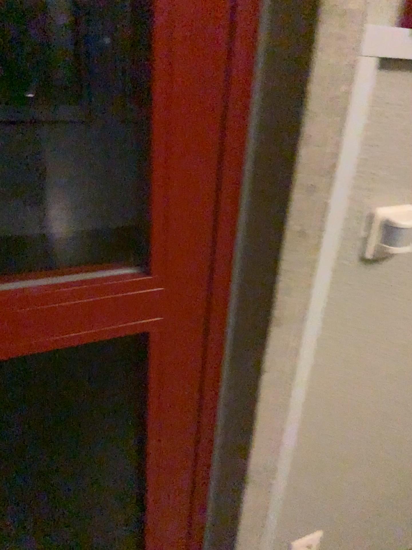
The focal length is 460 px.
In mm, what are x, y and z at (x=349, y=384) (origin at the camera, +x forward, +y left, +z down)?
(873, -277, 221)

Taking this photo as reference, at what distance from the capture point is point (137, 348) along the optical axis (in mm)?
2166

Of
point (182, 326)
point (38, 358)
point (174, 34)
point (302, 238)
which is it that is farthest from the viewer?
point (38, 358)

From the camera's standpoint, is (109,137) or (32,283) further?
(109,137)

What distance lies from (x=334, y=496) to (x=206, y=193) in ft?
2.68

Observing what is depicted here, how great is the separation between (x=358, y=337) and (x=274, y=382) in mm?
195

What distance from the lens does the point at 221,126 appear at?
58 cm

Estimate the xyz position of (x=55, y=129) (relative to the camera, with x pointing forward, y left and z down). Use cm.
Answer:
(302, 99, -92)

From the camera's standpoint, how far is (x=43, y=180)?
313cm

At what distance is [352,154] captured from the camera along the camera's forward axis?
1.99 feet

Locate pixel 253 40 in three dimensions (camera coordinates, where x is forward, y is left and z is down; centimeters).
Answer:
(55, -6, -27)

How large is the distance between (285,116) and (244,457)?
59cm

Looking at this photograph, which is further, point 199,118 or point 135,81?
point 135,81

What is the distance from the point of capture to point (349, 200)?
2.16ft

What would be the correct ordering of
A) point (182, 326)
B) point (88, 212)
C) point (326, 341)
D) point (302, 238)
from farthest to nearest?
1. point (88, 212)
2. point (326, 341)
3. point (182, 326)
4. point (302, 238)

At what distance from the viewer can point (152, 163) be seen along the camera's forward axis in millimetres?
591

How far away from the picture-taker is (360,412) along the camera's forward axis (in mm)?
937

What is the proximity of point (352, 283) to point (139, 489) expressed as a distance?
1.20 m

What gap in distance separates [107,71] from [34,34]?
473 mm

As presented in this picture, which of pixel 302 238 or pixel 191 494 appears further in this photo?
pixel 191 494

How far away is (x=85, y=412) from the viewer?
1.87 meters

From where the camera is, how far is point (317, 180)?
583mm

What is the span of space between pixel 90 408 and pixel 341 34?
5.70 feet
